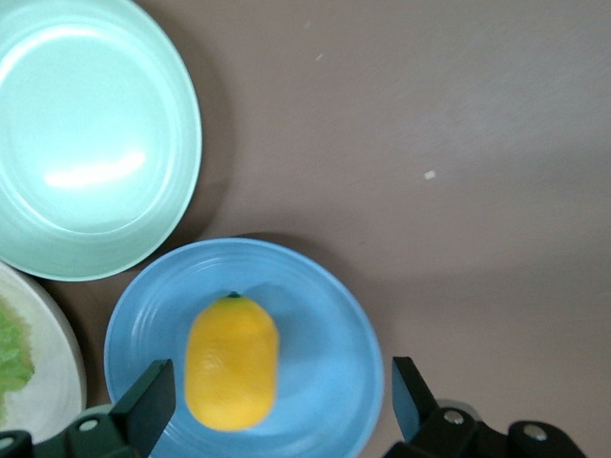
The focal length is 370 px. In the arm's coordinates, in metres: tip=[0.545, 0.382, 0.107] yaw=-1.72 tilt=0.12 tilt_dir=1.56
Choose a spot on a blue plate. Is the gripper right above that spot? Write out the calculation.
Blue plate: pixel (325, 315)
Going straight down, the gripper lands at: (307, 297)
Error right in the picture ≈ 0.012 m
Error up in the picture ≈ -0.013 m
Picture right, in the arm's axes = (cos(yaw), sin(yaw)) = (cos(-1.72), sin(-1.72)) = (-0.149, -0.989)
Picture up, in the arm's axes = (-sin(yaw), cos(yaw)) = (0.989, -0.149)
Move = error right × picture right + error up × picture up = 0.012 × (-0.149, -0.989) + (-0.013) × (0.989, -0.149) = (-0.015, -0.010) m
Target = tip + move = (0.545, 0.382) + (-0.015, -0.010) = (0.530, 0.372) m
Distance to move = √((-0.015)² + (-0.010)²) = 0.018 m
Lined up (within 0.02 m)? 0.018 < 0.02, so yes
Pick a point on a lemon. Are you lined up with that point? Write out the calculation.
Lemon: pixel (232, 361)
Going straight down, the gripper lands at: (307, 297)
Error right in the picture ≈ -0.040 m
Error up in the picture ≈ -0.025 m
Picture right, in the arm's axes = (cos(yaw), sin(yaw)) = (cos(-1.72), sin(-1.72)) = (-0.149, -0.989)
Picture up, in the arm's axes = (-sin(yaw), cos(yaw)) = (0.989, -0.149)
Move = error right × picture right + error up × picture up = -0.040 × (-0.149, -0.989) + (-0.025) × (0.989, -0.149) = (-0.019, 0.043) m
Target = tip + move = (0.545, 0.382) + (-0.019, 0.043) = (0.526, 0.425) m
Distance to move = √((-0.019)² + 0.043²) = 0.047 m
Lined up (within 0.02 m)? 0.047 ≥ 0.02, so no
